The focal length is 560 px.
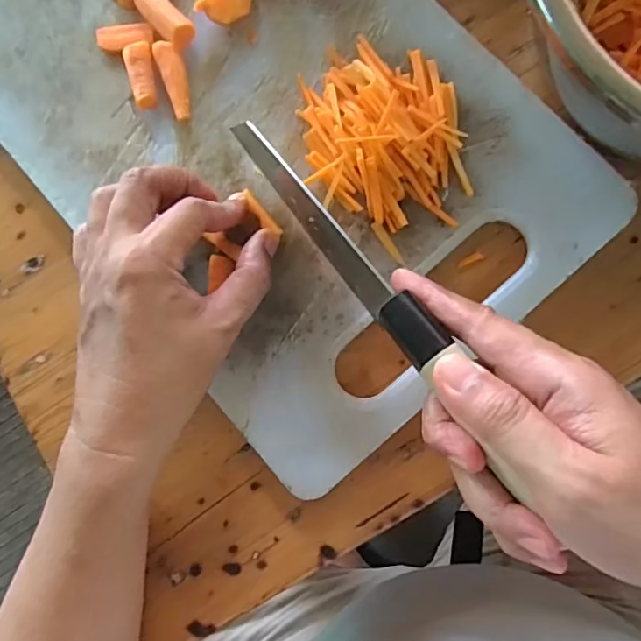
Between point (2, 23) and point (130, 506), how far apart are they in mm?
314

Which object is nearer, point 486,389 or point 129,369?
point 486,389

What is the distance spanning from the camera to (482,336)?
0.746 feet

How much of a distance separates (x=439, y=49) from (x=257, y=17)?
112 mm

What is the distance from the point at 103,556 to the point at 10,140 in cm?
25.4

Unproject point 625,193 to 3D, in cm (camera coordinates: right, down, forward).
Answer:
(16.7, -7.0, 30.6)

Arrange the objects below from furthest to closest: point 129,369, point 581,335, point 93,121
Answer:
point 93,121 → point 581,335 → point 129,369

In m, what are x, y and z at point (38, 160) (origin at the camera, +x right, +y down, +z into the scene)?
(-0.172, -0.097, 0.337)

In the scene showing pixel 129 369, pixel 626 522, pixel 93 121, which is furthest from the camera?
pixel 93 121

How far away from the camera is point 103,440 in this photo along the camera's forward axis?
0.827 ft

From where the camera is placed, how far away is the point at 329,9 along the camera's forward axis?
0.34m

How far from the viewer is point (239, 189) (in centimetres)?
32.8

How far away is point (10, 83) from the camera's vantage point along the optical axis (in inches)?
13.68

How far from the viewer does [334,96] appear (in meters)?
0.32

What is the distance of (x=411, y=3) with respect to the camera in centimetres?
33.0

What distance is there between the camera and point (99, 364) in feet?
0.85

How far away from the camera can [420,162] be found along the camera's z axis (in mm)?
310

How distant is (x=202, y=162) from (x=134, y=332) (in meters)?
0.13

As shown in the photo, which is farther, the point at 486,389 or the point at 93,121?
the point at 93,121

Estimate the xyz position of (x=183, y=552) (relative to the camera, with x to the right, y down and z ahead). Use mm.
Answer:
(-78, 132, 314)

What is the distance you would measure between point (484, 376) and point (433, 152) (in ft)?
0.49

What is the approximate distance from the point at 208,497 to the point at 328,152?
20.8cm

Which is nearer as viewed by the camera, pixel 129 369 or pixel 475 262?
pixel 129 369
